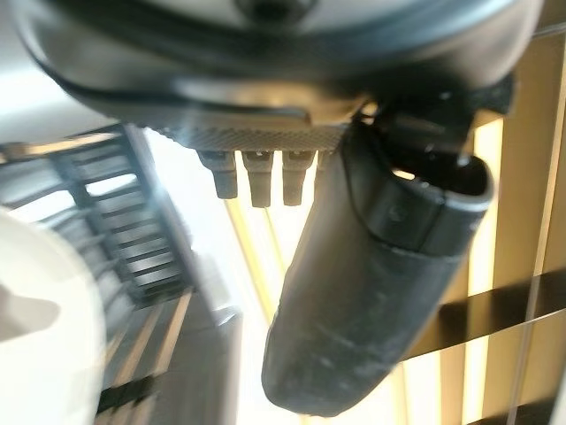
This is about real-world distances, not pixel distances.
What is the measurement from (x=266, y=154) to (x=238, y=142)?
34 mm

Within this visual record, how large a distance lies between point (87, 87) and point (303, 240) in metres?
0.056

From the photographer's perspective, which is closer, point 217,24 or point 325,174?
point 217,24

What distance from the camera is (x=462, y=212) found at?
47 mm

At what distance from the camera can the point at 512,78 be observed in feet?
0.165

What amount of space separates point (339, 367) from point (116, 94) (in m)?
0.081

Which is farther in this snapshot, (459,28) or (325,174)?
(325,174)

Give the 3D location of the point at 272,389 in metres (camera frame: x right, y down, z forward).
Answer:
(-0.007, 0.054, 0.089)

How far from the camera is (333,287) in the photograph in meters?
0.062

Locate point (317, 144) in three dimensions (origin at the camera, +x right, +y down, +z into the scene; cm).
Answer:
(0.7, -2.4, 8.1)

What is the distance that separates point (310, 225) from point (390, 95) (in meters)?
0.032

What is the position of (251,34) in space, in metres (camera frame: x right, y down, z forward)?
(-0.007, -0.031, 0.044)

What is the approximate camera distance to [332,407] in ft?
0.272

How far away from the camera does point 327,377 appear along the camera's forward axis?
0.074 metres

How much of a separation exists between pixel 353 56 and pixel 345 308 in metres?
0.051

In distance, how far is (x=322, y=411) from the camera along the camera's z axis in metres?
0.084

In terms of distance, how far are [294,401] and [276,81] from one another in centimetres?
9.0

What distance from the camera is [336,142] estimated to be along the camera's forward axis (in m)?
0.078

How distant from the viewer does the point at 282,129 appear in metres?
0.067

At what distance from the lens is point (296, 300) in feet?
0.234

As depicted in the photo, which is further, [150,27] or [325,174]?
[325,174]
